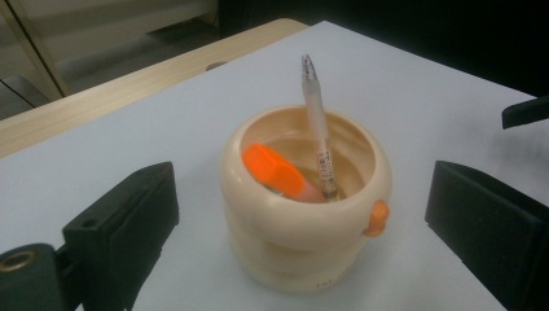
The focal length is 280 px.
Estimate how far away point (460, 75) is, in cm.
42.2
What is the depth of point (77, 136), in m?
0.296
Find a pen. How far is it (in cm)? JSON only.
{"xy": [310, 80], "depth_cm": 17.2}
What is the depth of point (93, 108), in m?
0.366
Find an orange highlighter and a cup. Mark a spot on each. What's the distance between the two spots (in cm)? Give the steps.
Orange highlighter: at (273, 171), depth ~ 14.9 cm
Cup: at (298, 240), depth ~ 13.9 cm
Difference in the image plane ~ 3.6 cm
Depth difference = 14.9 - 13.9 = 1.0 cm
Straight-line distance = sqrt(difference in the image plane**2 + depth difference**2) = sqrt(3.6**2 + 1.0**2) = 3.7 cm
